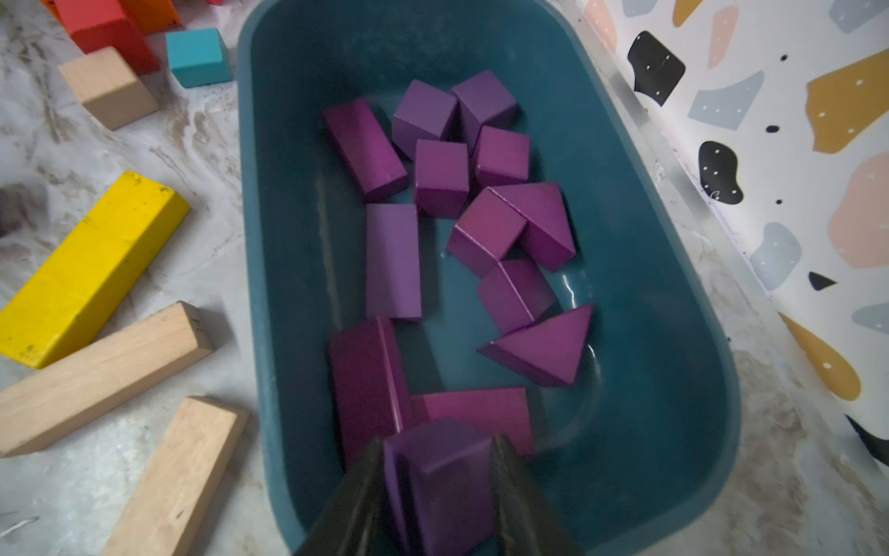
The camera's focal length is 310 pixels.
**Across the image, toward the purple brick at (378, 170), which way does the tan cube at (106, 85) need to go? Left or right?**
right

**Is the teal cube at (196, 49) on the right-hand or left-hand side of the purple brick at (378, 170) in this picture?**
left

**Which horizontal direction does the purple brick at (378, 170) take toward the yellow block at (137, 209) in this image, right or left?**
left

**Image-space vertical direction of the yellow block at (137, 209) relative to the tan cube at (106, 85): up or down?**
down

**Is the purple brick at (378, 170) narrower than 50 millimeters or not?**
yes

**The purple brick at (378, 170) doesn't move. Which direction in the frame, up or down, does the teal cube at (196, 49) have to travel to reach it?**
down

